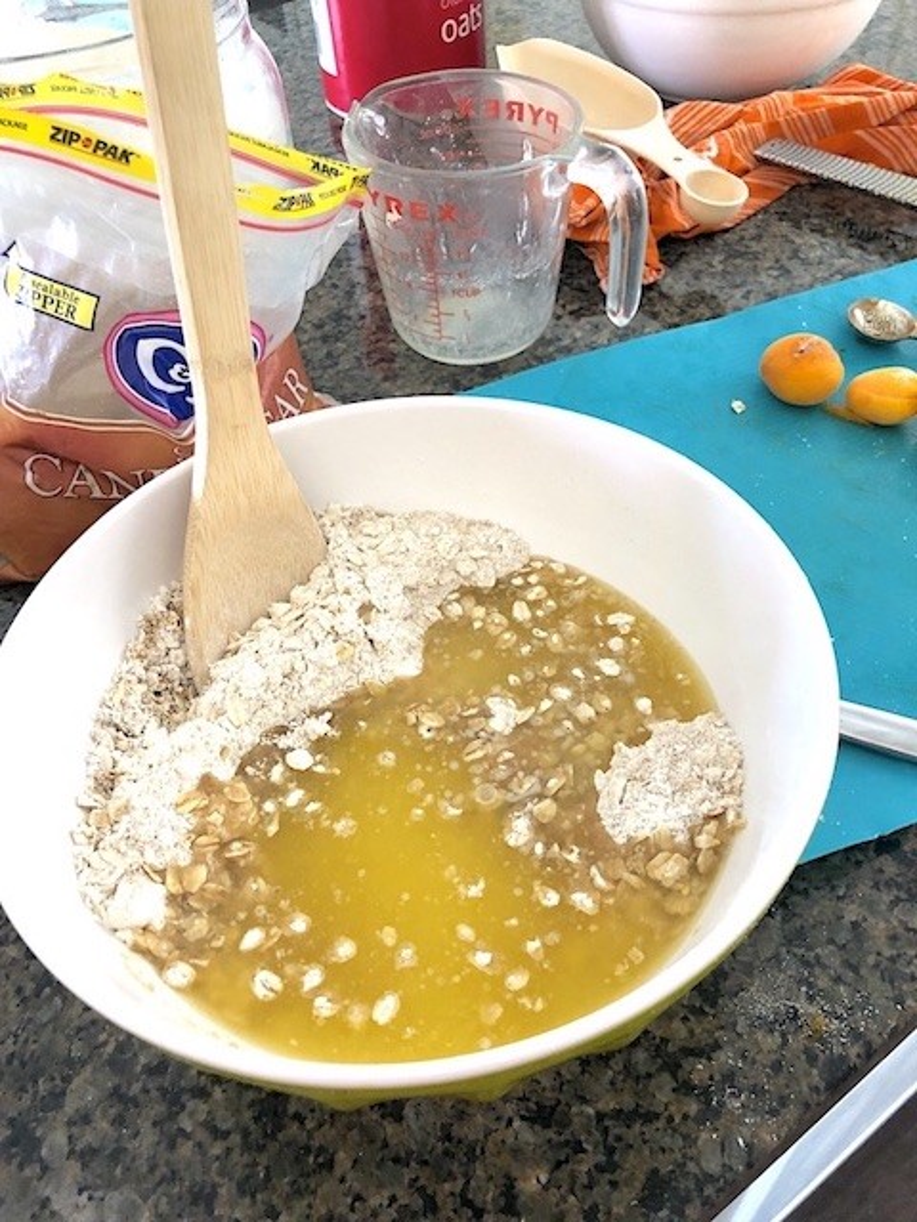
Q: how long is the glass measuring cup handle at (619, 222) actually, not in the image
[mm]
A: Around 65 millimetres long.
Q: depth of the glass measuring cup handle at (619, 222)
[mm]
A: About 635 millimetres.
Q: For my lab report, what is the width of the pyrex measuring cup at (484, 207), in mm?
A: Probably around 110 millimetres.
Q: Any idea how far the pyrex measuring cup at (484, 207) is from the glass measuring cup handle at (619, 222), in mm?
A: The distance is about 53 millimetres.
